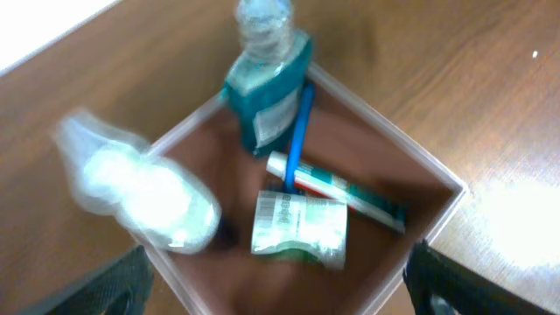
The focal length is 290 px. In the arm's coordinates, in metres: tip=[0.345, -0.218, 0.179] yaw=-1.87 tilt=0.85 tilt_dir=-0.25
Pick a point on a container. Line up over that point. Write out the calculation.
Container: at (226, 283)
Where the gripper would land: (289, 269)
Error right in the picture ≈ -0.060 m
Error up in the picture ≈ -0.013 m
Picture right, in the arm's axes = (cos(yaw), sin(yaw)) = (cos(-1.87), sin(-1.87)) = (-0.295, -0.956)
Picture up, in the arm's axes = (-sin(yaw), cos(yaw)) = (0.956, -0.295)
Move = error right × picture right + error up × picture up = -0.060 × (-0.295, -0.956) + (-0.013) × (0.956, -0.295) = (0.005, 0.061) m
Goal = tip + move = (0.345, -0.218) + (0.005, 0.061) = (0.350, -0.157) m
Distance to move = √(0.005² + 0.061²) = 0.061 m
Already lined up (within 0.02 m)? 0.061 ≥ 0.02, so no
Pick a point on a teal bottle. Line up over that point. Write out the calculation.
Teal bottle: at (265, 77)
Where the gripper would land: (289, 269)
Error right in the picture ≈ -0.013 m
Error up in the picture ≈ 0.114 m
Picture right, in the arm's axes = (cos(yaw), sin(yaw)) = (cos(-1.87), sin(-1.87)) = (-0.295, -0.956)
Picture up, in the arm's axes = (-sin(yaw), cos(yaw)) = (0.956, -0.295)
Move = error right × picture right + error up × picture up = -0.013 × (-0.295, -0.956) + 0.114 × (0.956, -0.295) = (0.113, -0.021) m
Goal = tip + move = (0.345, -0.218) + (0.113, -0.021) = (0.458, -0.239) m
Distance to move = √(0.113² + (-0.021)²) = 0.115 m
Already lined up (within 0.02 m)? 0.115 ≥ 0.02, so no
